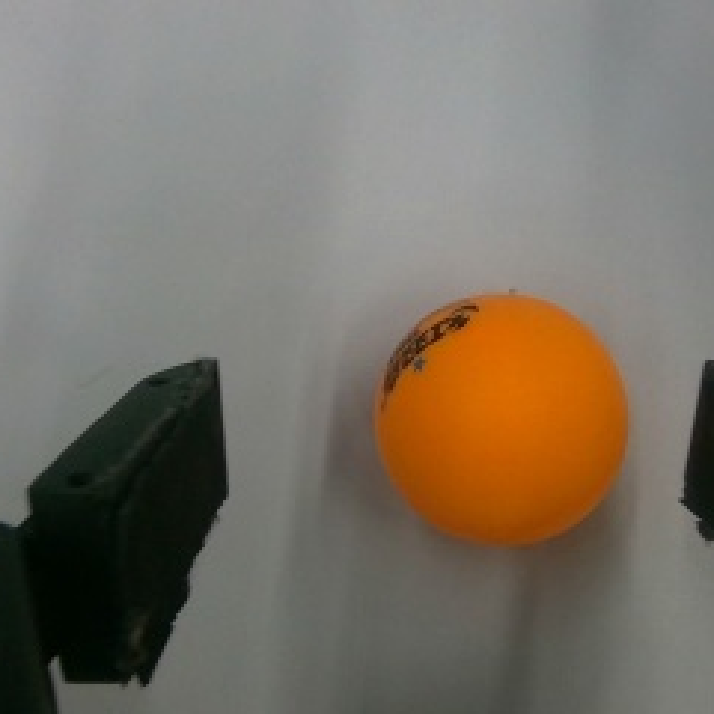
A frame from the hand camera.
Q: How wide is the orange ball, so I know how far to open the claw? No need to be exact.
A: 4 cm
Q: The orange ball — depth? No need to be exact.
A: 9 cm
